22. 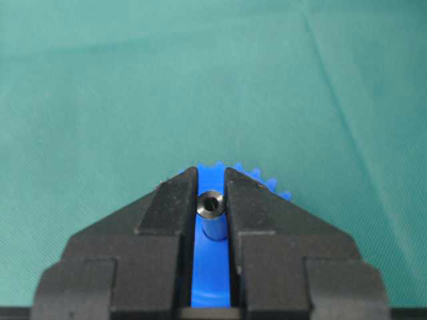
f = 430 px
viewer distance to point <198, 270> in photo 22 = 175 millimetres.
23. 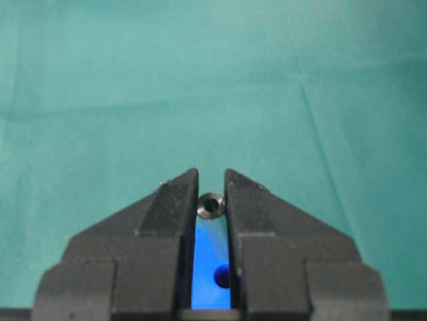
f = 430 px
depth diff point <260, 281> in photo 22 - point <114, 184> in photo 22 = -164 millimetres.
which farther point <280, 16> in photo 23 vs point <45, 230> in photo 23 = Point <280, 16> in photo 23.
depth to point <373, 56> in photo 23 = 364 millimetres.
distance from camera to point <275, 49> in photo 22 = 288 millimetres.
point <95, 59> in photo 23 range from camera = 377 millimetres.
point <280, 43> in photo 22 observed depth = 291 millimetres.
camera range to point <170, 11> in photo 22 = 311 millimetres.
